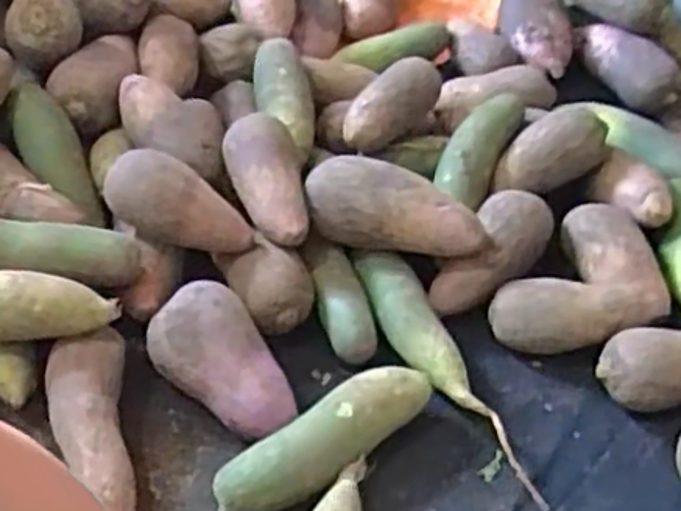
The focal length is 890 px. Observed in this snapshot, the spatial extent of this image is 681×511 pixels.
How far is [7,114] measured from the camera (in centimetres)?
85.3

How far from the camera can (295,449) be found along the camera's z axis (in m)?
0.69

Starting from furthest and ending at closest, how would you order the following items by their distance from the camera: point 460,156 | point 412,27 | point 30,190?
point 412,27, point 460,156, point 30,190

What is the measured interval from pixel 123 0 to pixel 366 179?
34.4cm

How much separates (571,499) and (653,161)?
14.98 inches

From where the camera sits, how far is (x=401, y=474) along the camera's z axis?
73.2cm

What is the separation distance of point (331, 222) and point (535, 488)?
292 millimetres

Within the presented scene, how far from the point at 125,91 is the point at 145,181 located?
12.6 centimetres

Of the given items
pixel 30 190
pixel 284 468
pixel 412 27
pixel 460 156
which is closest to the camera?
pixel 284 468

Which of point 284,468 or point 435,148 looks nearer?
point 284,468

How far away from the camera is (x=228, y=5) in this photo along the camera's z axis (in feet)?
3.39

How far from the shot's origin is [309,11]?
3.488 feet

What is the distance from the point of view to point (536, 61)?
3.452 ft

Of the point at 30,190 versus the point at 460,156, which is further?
the point at 460,156

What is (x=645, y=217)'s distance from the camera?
33.30 inches

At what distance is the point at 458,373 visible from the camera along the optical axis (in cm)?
75.4

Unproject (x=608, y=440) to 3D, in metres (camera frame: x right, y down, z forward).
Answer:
(0.223, 0.154, 0.746)

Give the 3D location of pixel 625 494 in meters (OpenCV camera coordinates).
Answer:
(0.228, 0.191, 0.715)

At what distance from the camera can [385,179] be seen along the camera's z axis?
0.79 meters

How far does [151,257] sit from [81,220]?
0.07m

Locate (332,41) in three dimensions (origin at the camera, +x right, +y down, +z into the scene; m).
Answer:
(-0.009, -0.254, 1.049)

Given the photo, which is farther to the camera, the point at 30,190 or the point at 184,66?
the point at 184,66

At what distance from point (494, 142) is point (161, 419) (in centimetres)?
42.5
